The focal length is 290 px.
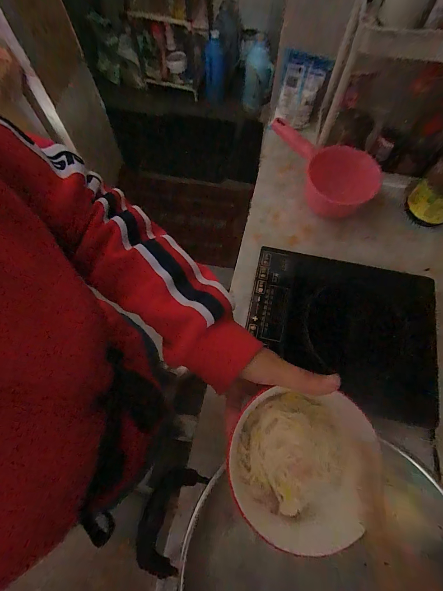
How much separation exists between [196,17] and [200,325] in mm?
2301

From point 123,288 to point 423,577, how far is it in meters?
0.49

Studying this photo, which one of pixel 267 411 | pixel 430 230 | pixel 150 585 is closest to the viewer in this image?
pixel 267 411

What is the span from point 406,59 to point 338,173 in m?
0.20

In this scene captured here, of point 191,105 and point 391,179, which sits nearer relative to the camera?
point 391,179

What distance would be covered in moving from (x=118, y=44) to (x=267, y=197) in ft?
6.05

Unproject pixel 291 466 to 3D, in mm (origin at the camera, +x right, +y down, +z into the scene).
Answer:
(61, 148, 250)

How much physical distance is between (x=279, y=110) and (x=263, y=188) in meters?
0.28

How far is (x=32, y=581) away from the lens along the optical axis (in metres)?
0.52

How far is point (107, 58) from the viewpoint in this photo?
190.7 cm

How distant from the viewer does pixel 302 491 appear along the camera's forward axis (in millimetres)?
243

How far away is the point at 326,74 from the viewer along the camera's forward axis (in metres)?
0.73

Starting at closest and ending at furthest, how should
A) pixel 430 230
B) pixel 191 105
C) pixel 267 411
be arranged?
pixel 267 411 < pixel 430 230 < pixel 191 105

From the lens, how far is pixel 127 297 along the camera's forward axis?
0.29 meters

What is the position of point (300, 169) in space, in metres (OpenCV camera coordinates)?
(0.181, -0.288, 0.672)

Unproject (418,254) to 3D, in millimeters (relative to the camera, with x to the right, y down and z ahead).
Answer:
(446, -91, 659)

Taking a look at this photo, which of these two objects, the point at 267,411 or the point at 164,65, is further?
the point at 164,65

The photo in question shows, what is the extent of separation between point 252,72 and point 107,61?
955 millimetres

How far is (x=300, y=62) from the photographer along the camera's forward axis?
2.399 ft

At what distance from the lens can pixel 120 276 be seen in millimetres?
281

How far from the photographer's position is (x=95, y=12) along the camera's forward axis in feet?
5.86

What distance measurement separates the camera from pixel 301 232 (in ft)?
2.23
